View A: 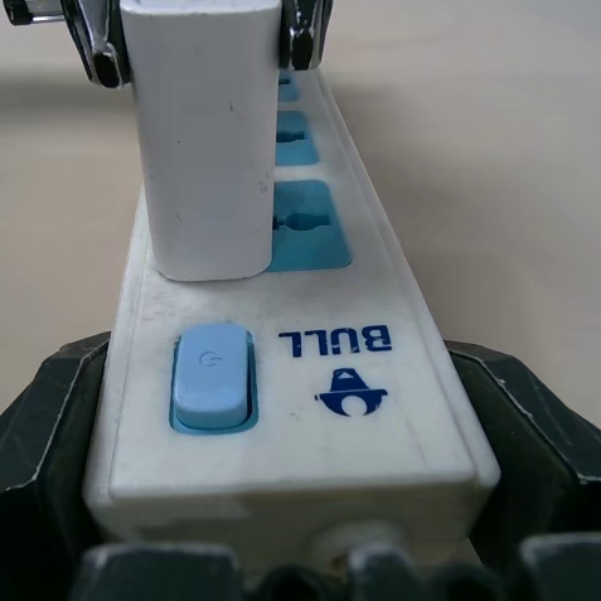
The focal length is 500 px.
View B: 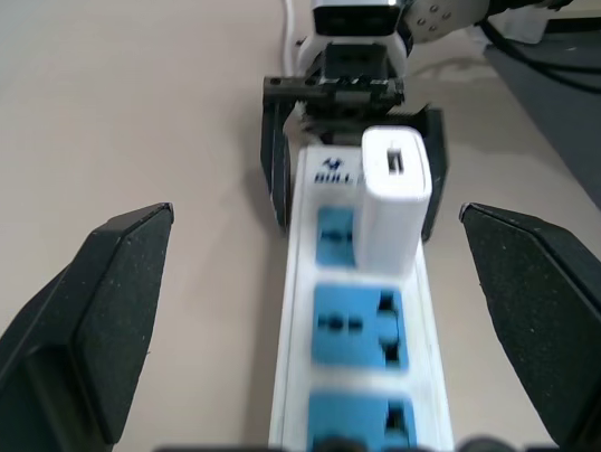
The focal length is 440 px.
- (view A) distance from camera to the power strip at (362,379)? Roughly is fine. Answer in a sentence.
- It's 71 millimeters away.
